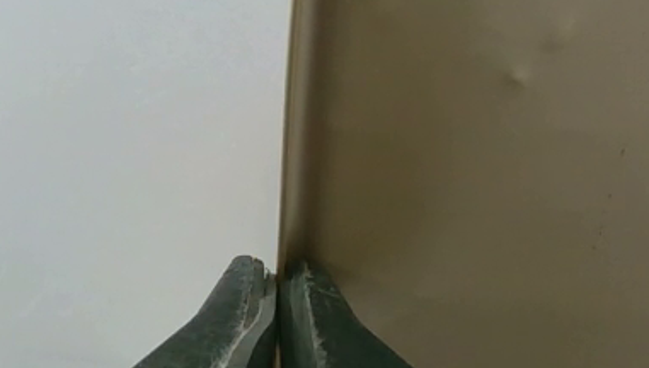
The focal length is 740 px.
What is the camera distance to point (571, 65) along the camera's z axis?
12.7 centimetres

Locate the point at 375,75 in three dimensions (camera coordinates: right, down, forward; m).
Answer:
(0.008, -0.018, 0.125)

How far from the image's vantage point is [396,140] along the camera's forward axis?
0.429ft

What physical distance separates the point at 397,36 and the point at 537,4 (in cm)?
2.3

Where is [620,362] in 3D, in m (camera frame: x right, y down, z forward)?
(0.063, 0.038, 0.159)

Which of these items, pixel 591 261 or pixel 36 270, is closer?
pixel 591 261

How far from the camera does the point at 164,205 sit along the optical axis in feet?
2.583

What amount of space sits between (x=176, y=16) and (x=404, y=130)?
69.9 centimetres

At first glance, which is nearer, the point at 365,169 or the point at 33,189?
the point at 365,169

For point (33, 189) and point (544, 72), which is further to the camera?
point (33, 189)

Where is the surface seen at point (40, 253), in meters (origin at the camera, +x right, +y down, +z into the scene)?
(-0.287, 0.069, 0.732)

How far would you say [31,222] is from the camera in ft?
2.386

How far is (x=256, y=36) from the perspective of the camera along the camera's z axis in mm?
828

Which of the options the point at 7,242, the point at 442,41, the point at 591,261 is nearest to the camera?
the point at 442,41

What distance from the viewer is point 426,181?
5.29 inches

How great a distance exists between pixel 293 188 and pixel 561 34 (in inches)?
2.05

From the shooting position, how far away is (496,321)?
0.491 ft

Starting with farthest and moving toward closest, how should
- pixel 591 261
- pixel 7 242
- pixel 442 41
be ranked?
pixel 7 242 > pixel 591 261 > pixel 442 41

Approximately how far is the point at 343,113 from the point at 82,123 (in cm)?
67.0

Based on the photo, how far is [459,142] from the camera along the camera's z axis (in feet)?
0.433

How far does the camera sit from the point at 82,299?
0.753 metres

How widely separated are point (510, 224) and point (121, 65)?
2.238 ft

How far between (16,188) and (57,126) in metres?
0.073
